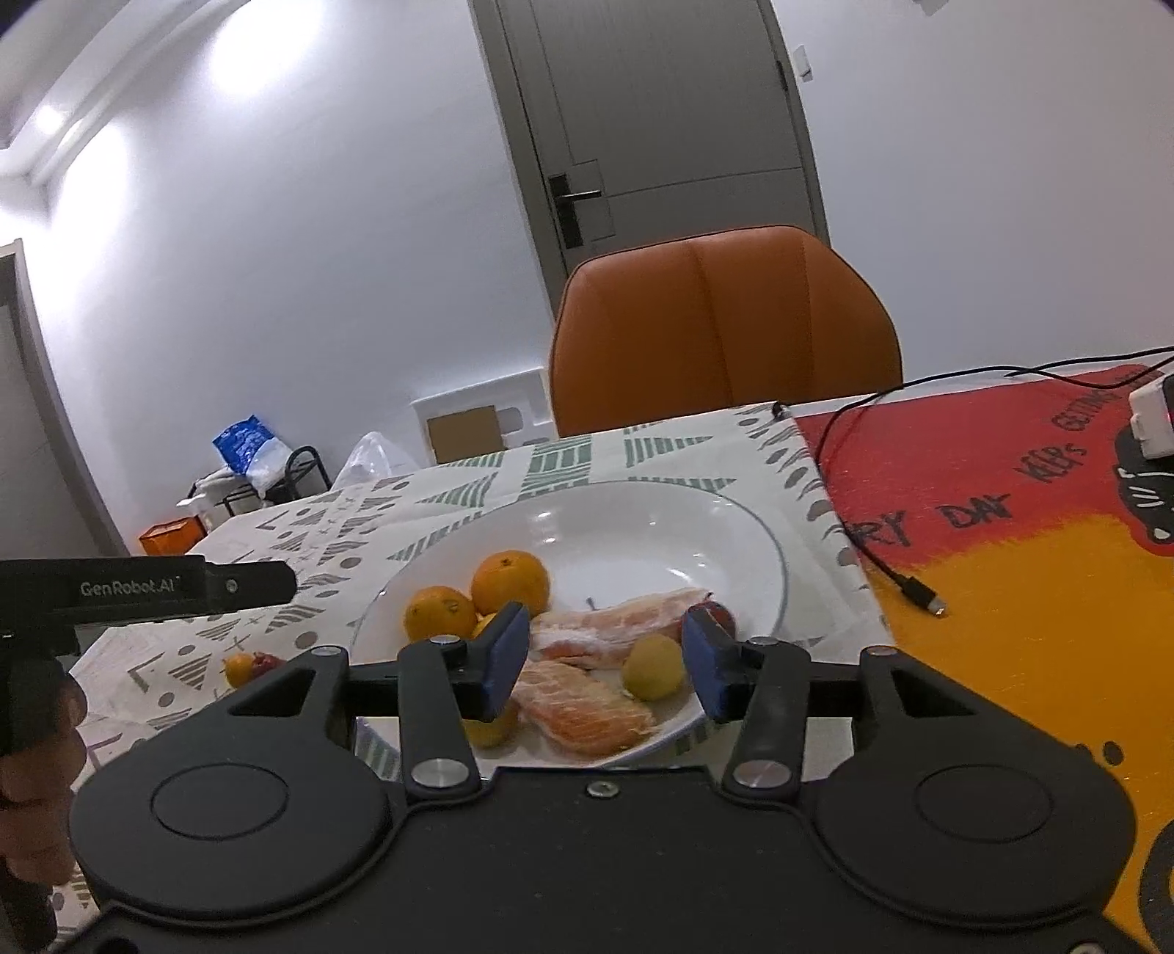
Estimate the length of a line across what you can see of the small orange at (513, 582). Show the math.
True span ≈ 4.0 cm
Opposite edges: (472, 581), (550, 583)
Span in the image = sqrt((550 - 472)^2 + (583 - 581)^2) = 78 px
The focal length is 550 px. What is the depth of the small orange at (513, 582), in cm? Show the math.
Depth = focal length * true span / span in the image = 550 * 4.0 / 78 = 28.2 cm
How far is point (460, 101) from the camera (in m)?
1.356
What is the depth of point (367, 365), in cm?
174.8
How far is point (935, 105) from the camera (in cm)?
69.0
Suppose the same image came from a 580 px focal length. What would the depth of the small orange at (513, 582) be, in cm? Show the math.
Depth = focal length * true span / span in the image = 580 * 4.0 / 78 = 29.7 cm
